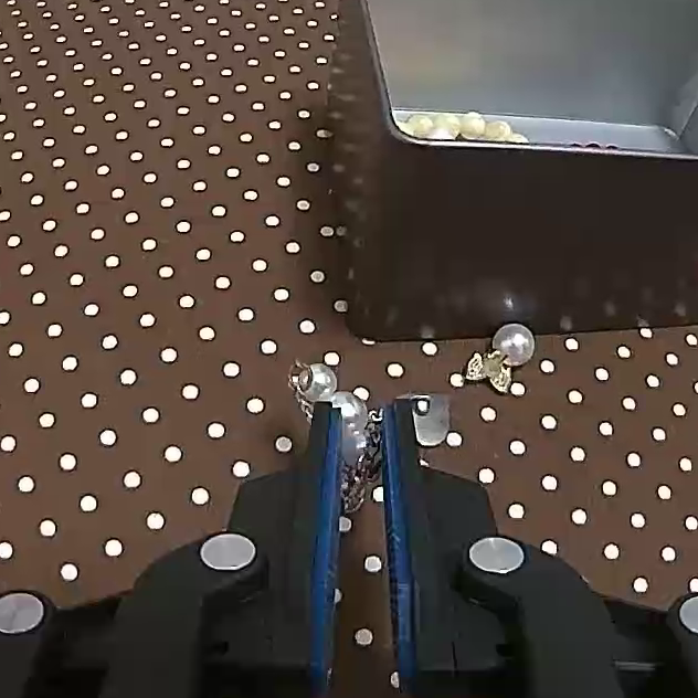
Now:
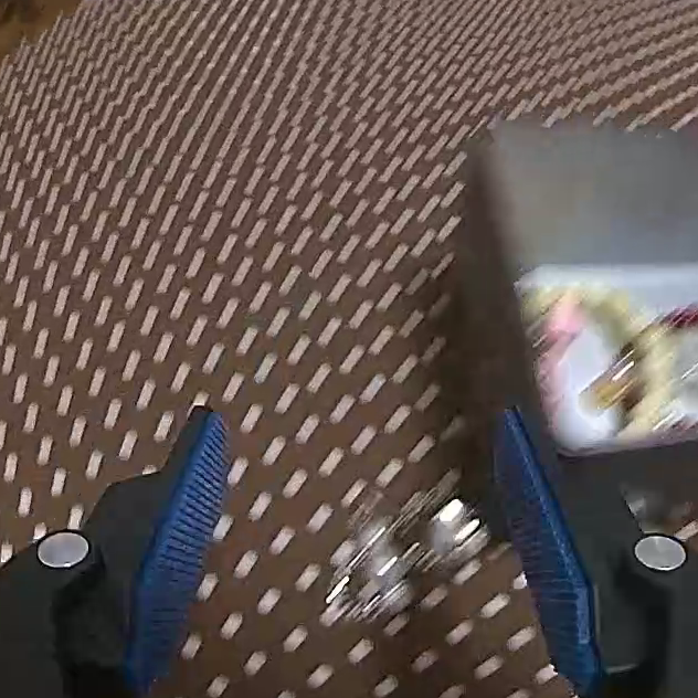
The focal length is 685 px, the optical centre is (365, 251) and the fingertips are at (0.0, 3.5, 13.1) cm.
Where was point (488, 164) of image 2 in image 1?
out of view
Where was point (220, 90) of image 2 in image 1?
out of view
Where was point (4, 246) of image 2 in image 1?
out of view
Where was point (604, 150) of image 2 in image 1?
out of view
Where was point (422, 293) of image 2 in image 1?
[317, 150]
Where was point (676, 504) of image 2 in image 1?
[552, 315]
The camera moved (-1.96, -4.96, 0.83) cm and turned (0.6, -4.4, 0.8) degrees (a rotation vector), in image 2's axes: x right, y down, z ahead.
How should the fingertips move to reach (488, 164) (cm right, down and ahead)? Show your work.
Match in image 1: out of view, so can't triangulate
Estimated depth: about 16.9 cm
Right of the camera = (x - centre x) * depth / focal length = (488 - 365) * 16.9 / 685 = 3.0 cm
Down from the camera = (y - centre y) * depth / focal length = (164 - 251) * 16.9 / 685 = -2.1 cm
From the fingertips = (right, down, depth) - fingertips = (3.0, -2.1, 16.9) - (0.0, 3.5, 13.1) = (3.0, -5.6, 3.8) cm
Between the fingers? no
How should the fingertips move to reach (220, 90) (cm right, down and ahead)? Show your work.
Match in image 1: out of view, so can't triangulate
Estimated depth: about 29.2 cm
Right of the camera: about -6.4 cm
Down from the camera: about -7.1 cm
From the fingertips = (right, down, depth) - fingertips = (-6.4, -7.1, 29.2) - (0.0, 3.5, 13.1) = (-6.4, -10.6, 16.1) cm
Between the fingers? no
